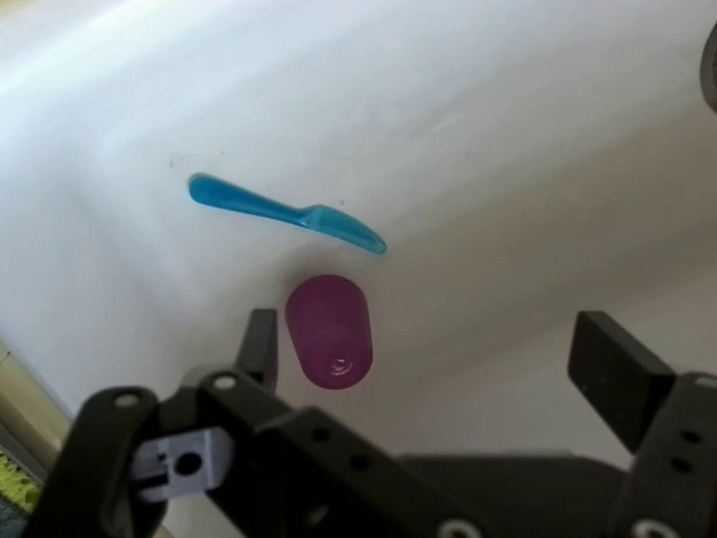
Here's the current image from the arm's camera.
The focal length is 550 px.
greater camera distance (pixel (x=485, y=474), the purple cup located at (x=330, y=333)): the purple cup located at (x=330, y=333)
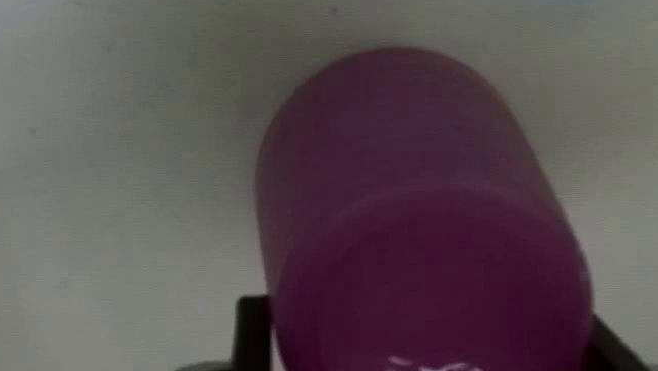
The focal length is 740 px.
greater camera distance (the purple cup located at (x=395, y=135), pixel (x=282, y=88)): pixel (x=282, y=88)
